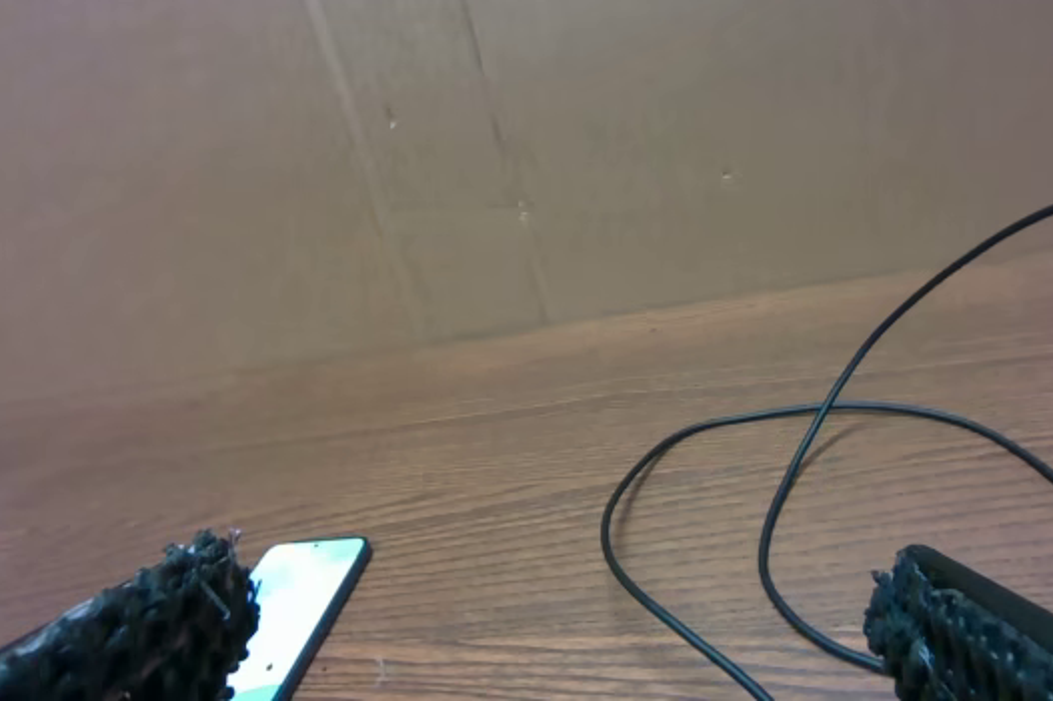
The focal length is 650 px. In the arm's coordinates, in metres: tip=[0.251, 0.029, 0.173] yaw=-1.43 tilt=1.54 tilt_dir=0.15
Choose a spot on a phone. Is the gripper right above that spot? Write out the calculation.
Phone: pixel (305, 573)
Where the gripper would land: below the image
Error right in the image: about -0.212 m
Error up in the image: about 0.215 m
Image right, in the arm's axes = (cos(yaw), sin(yaw)) = (cos(-1.43), sin(-1.43)) = (0.140, -0.990)
Image up, in the arm's axes = (-sin(yaw), cos(yaw)) = (0.990, 0.140)
Move = error right * image right + error up * image up = -0.212 * (0.140, -0.990) + 0.215 * (0.990, 0.140) = (0.183, 0.240) m
Target = tip + move = (0.251, 0.029) + (0.183, 0.240) = (0.434, 0.269) m
Distance to move = sqrt(0.183^2 + 0.240^2) = 0.302 m
Lined up (within 0.02 m)? 0.302 >= 0.02, so no
